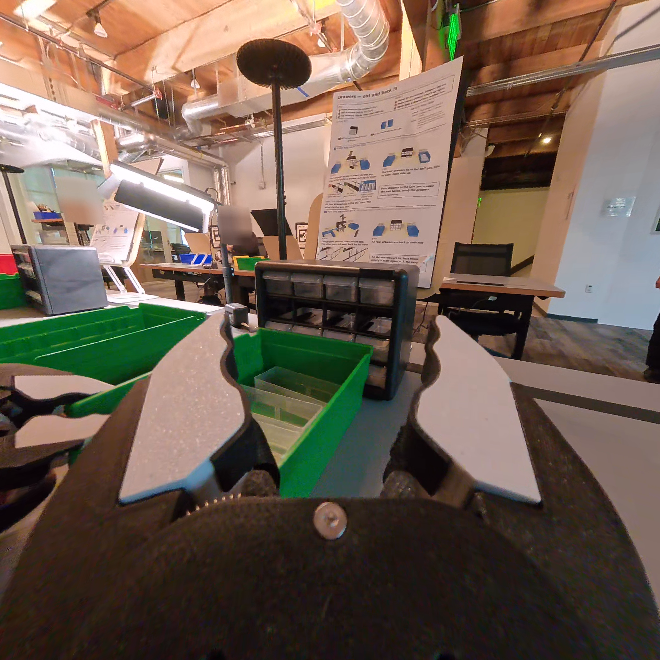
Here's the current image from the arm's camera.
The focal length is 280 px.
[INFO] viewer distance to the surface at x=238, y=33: 119 inches
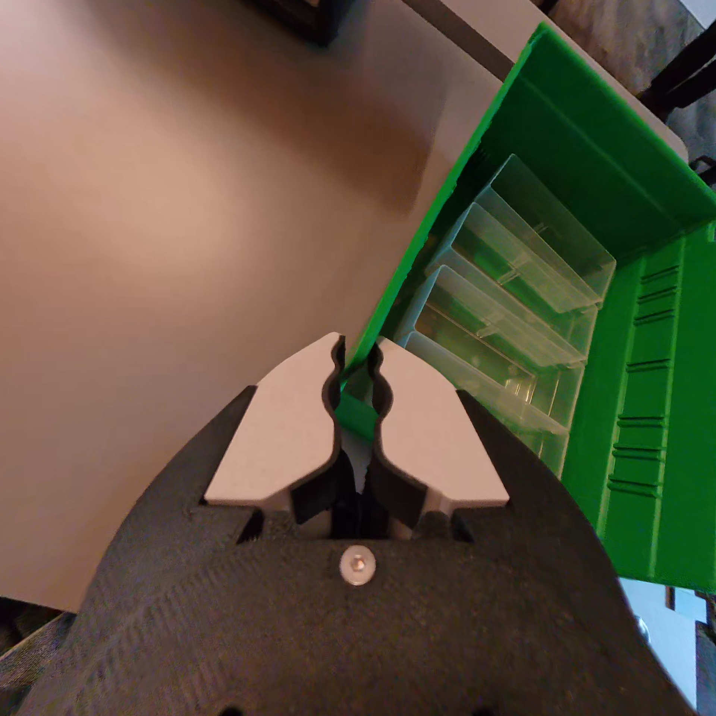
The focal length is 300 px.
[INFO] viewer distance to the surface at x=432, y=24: 13 inches
